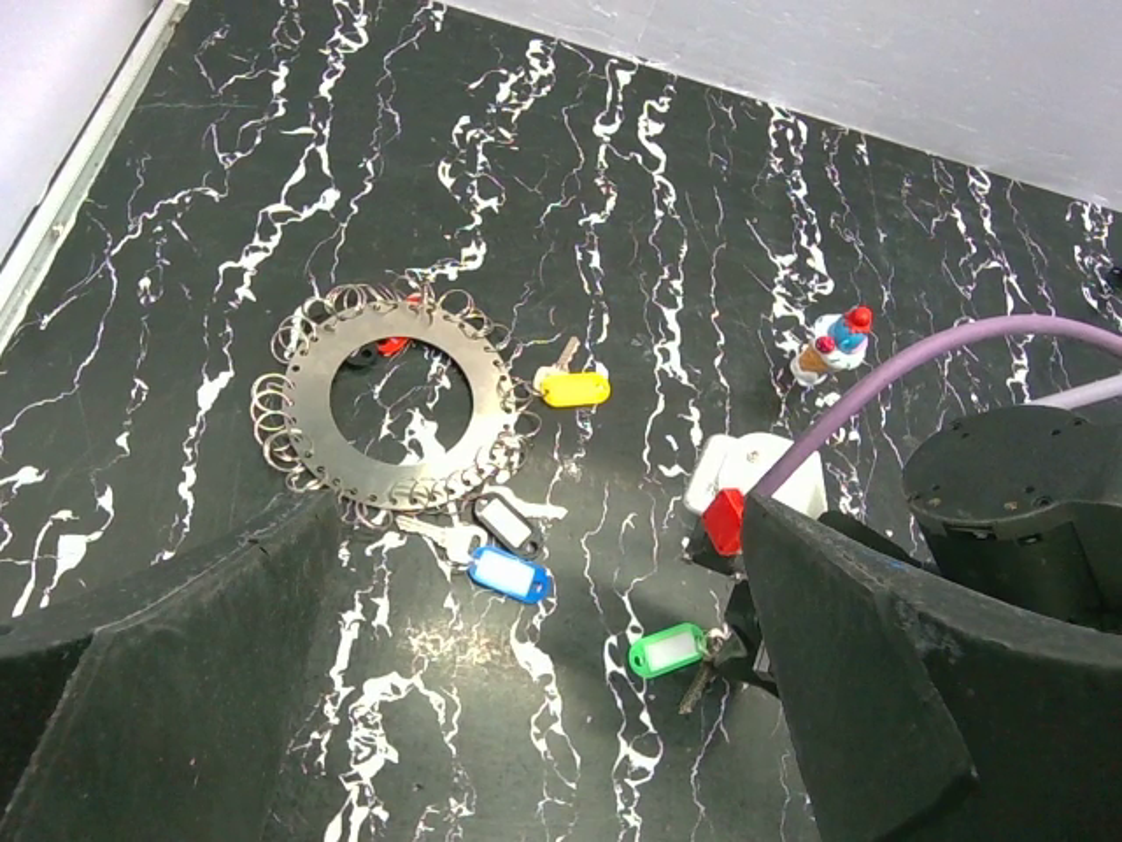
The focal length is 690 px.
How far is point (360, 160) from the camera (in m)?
0.50
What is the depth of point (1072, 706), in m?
0.06
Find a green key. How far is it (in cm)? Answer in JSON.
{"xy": [675, 648], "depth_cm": 39.8}
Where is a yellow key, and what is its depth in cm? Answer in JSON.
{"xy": [563, 390], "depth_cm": 44.7}
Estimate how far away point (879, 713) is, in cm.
8.9
